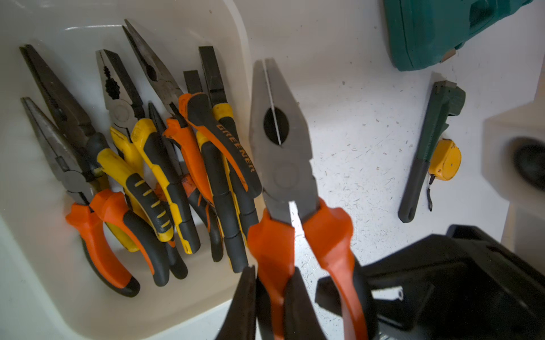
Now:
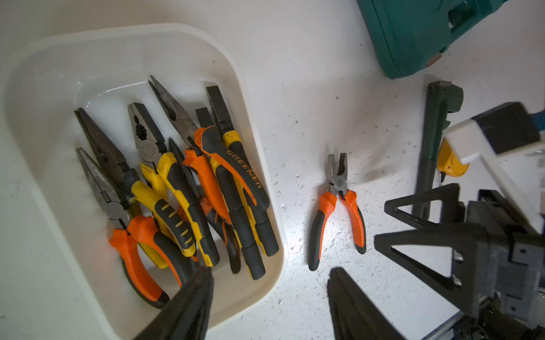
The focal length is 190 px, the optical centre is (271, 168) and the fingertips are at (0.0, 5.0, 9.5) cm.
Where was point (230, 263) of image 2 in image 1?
[212, 250]
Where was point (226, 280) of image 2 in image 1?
[207, 267]
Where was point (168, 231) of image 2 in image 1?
[141, 211]
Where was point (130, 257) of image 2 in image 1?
[93, 238]
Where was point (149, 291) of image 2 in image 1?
[115, 276]
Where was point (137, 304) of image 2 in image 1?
[100, 290]
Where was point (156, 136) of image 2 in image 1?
[131, 97]
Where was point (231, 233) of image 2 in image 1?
[215, 218]
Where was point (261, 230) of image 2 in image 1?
[245, 222]
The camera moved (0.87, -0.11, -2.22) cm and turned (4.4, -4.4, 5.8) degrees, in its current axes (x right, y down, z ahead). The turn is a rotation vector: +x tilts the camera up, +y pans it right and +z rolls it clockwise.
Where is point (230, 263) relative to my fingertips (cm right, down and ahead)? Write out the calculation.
In image 1: (212, 250)
Lens distortion: small
With the camera's turn undone = (212, 250) rotated by (-4.4, 4.4, -5.8) degrees = (235, 271)
Shift in y = 271 − 263 = 8 px, too small to triangulate
Depth by eye ≈ 22.7 cm
Right of the camera ≈ -4.8 cm
Down from the camera ≈ 10.6 cm
From the fingertips = (right, down, depth) − fingertips = (-4.8, 10.6, 22.7) − (0.0, 5.0, 9.5) = (-4.8, 5.6, 13.2) cm
Between the fingers? no
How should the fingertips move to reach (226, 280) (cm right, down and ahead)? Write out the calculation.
In image 1: (207, 267)
Lens distortion: small, but non-square pixels can throw off triangulation
Depth by eye ≈ 22.3 cm
Right of the camera ≈ -5.2 cm
Down from the camera ≈ 12.2 cm
From the fingertips = (right, down, depth) − fingertips = (-5.2, 12.2, 22.3) − (0.0, 5.0, 9.5) = (-5.2, 7.2, 12.8) cm
Between the fingers? no
